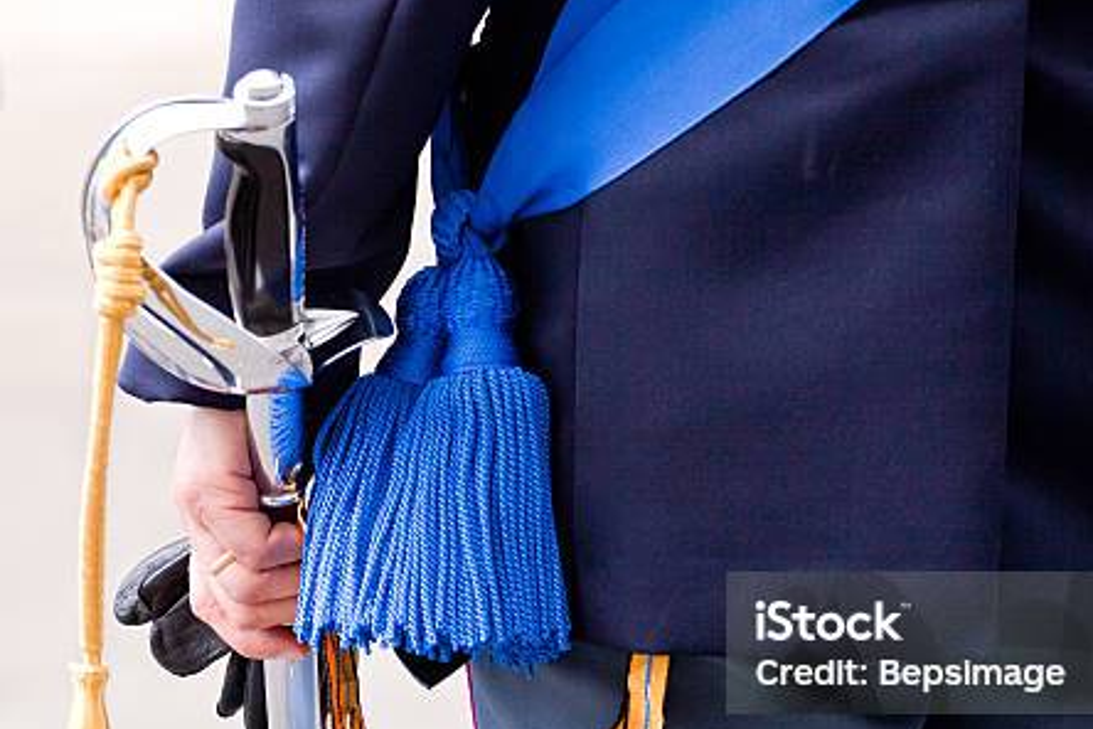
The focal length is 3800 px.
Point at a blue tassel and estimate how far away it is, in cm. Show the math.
Pixel: (473, 483)
Edges: (468, 198), (468, 651)
Apparent span = 651 - 198 = 453 px
Physical span ≈ 19.4 cm
Depth = focal length * physical span / apparent span = 3800 * 19.4 / 453 = 162.7 cm
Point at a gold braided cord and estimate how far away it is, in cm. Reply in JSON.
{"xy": [87, 715], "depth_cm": 160.6}
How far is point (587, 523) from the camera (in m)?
1.633
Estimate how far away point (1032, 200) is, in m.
1.573
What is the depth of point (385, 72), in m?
1.589
